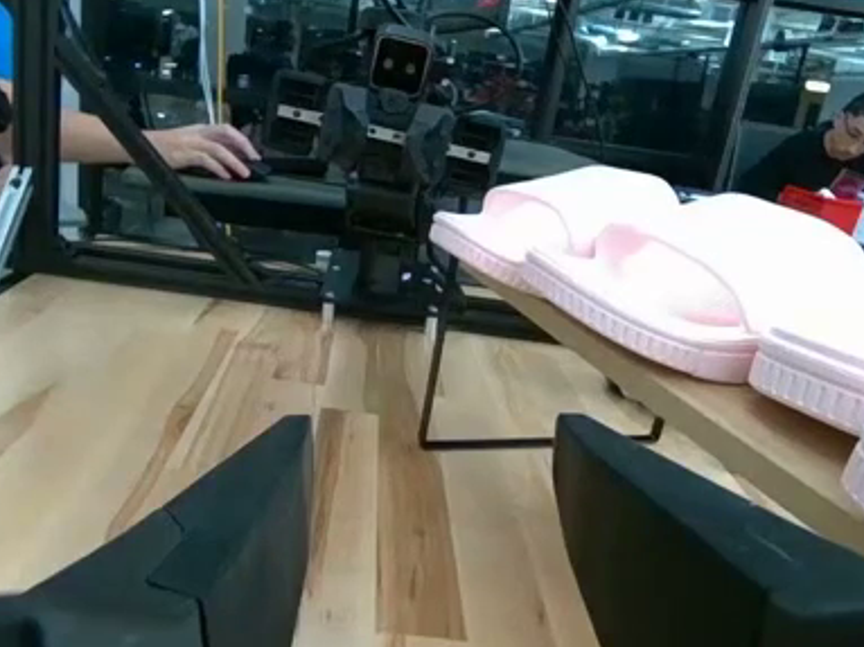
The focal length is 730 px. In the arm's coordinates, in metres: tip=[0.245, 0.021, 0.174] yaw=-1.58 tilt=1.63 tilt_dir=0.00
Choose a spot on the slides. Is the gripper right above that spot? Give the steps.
Slides: pixel (723, 271)
Going straight down, the gripper lands: below the picture
Gap right in the picture: about 0.131 m
Gap up in the picture: about 0.189 m
Picture right, in the arm's axes = (cos(yaw), sin(yaw)) = (cos(-1.58), sin(-1.58)) = (-0.009, -1.000)
Picture up, in the arm's axes = (-sin(yaw), cos(yaw)) = (1.000, -0.009)
Move = gap right * picture right + gap up * picture up = 0.131 * (-0.009, -1.000) + 0.189 * (1.000, -0.009) = (0.188, -0.133) m
New position = tip + move = (0.245, 0.021) + (0.188, -0.133) = (0.433, -0.112) m
Length of the move = sqrt(0.188^2 + (-0.133)^2) = 0.230 m
Lined up (within 0.02 m)? 0.230 >= 0.02, so no
